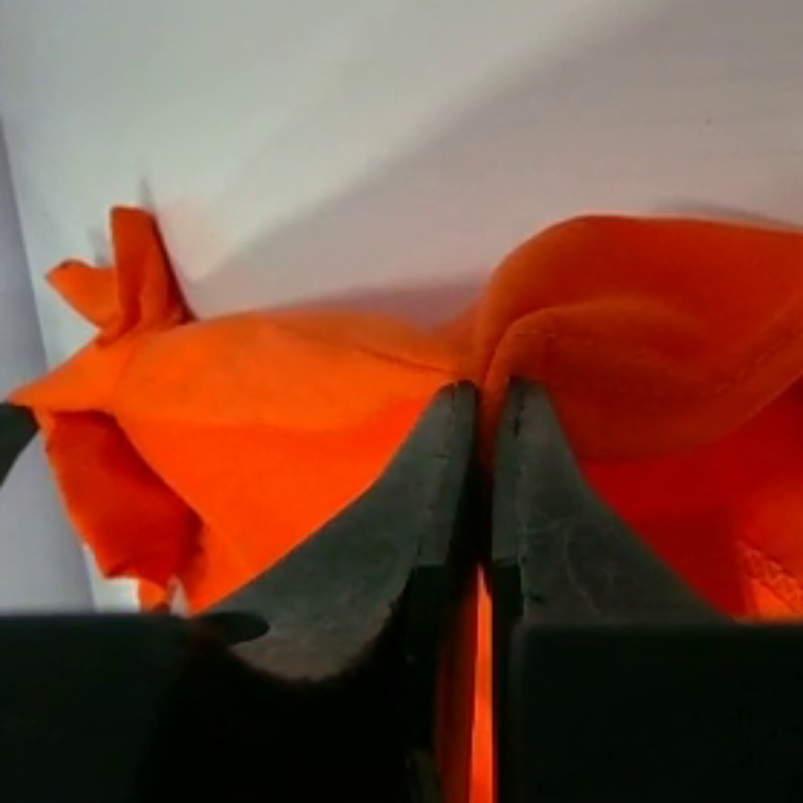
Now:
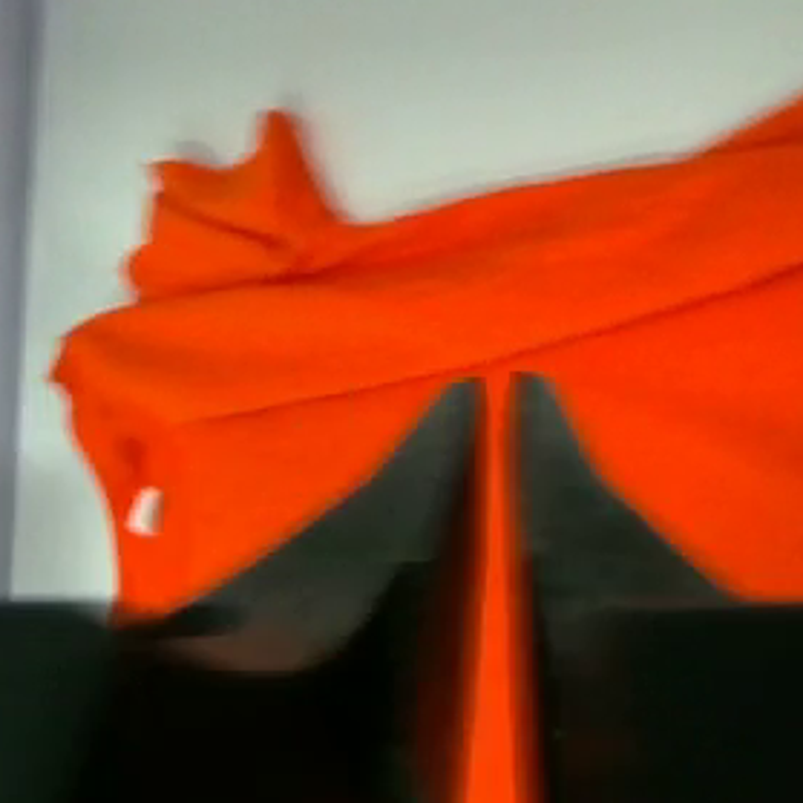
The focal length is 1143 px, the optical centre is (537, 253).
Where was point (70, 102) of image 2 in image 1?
[26, 127]
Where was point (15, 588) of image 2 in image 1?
[96, 595]
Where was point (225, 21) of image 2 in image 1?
[94, 51]
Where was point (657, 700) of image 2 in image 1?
on the gripper
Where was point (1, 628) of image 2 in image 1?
on the gripper
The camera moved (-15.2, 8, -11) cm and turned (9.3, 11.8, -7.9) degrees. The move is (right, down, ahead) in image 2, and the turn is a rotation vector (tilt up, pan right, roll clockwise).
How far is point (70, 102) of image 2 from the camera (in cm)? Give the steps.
Same point in image 1: (26, 127)
Lens distortion: small
Corrected for the turn = (26, 127) rotated by (-9.3, -11.8, 7.9) degrees = (-269, 215)
Disparity in x = -269 - 70 = -339 px
Pixels from centre = -269 - 537 = -806 px
Depth = (focal length × move right - pixels from centre × move ahead) / disparity = (1143 × (-15.2) - (-806) × (-11)) / (-339) = (-17373.6 - 8866) / (-339) = -26239.6 / (-339) = 77.4 cm
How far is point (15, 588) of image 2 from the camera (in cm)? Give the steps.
Same point in image 1: (96, 595)
Lens distortion: small
Corrected for the turn = (96, 595) rotated by (-9.3, -11.8, 7.9) degrees = (-312, 770)
Disparity in x = -312 - 15 = -327 px
Pixels from centre = -312 - 537 = -849 px
Depth = (focal length × move right - pixels from centre × move ahead) / disparity = (1143 × (-15.2) - (-849) × (-11)) / (-327) = (-17373.6 - 9339) / (-327) = -26712.6 / (-327) = 81.7 cm
